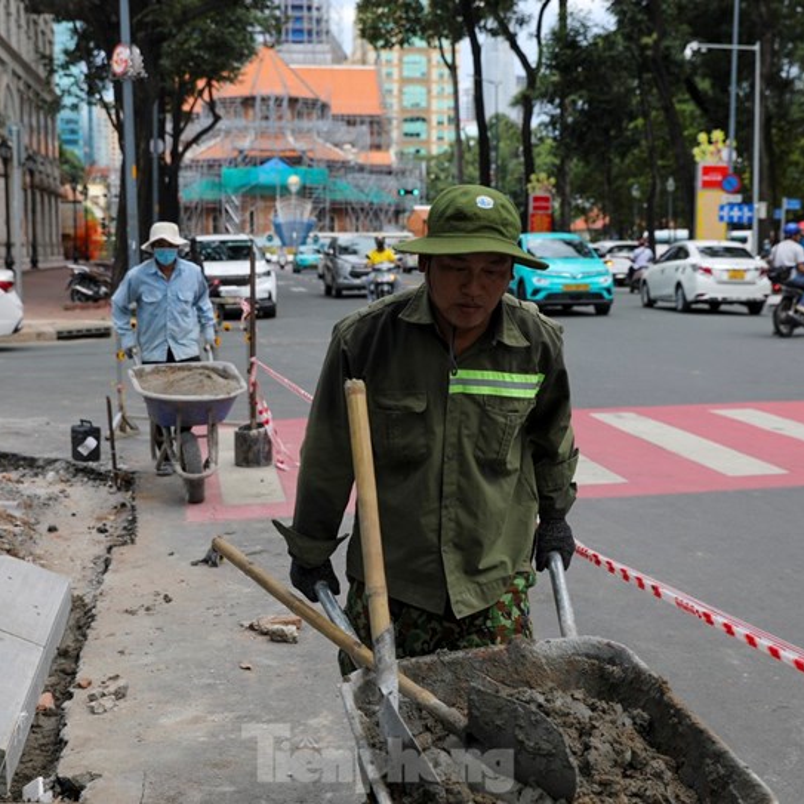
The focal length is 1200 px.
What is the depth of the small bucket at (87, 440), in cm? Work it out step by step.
Edge pixels: (85, 419), (85, 462)
Physical size ~ 31.9 cm
Apparent size = 462 - 419 = 43 px
Distance from the camera = focal length * physical size / apparent size = 1200 * 31.9 / 43 = 890.2 cm
